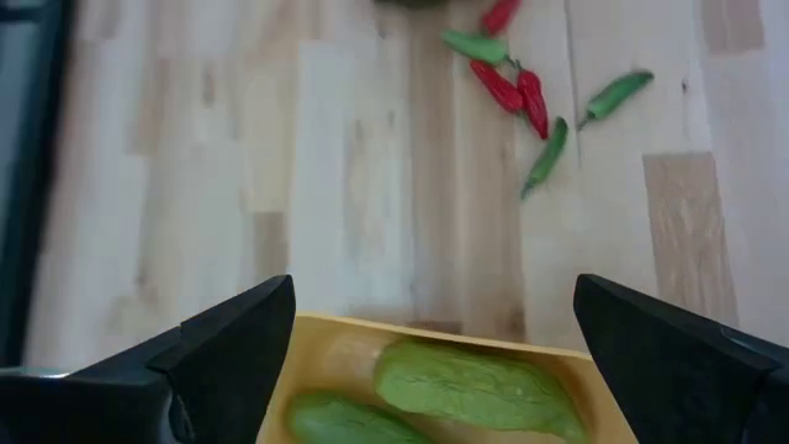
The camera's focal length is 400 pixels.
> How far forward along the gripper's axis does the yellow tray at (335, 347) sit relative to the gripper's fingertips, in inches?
6 inches.
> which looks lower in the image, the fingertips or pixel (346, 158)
The fingertips.
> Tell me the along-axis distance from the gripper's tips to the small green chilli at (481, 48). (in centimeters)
24 centimeters.
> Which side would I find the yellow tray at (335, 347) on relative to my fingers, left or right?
Left.
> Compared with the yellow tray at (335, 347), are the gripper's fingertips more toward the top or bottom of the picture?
Top.
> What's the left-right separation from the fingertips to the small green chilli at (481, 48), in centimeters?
Right: 5 centimeters.
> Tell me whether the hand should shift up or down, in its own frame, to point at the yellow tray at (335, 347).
Down.
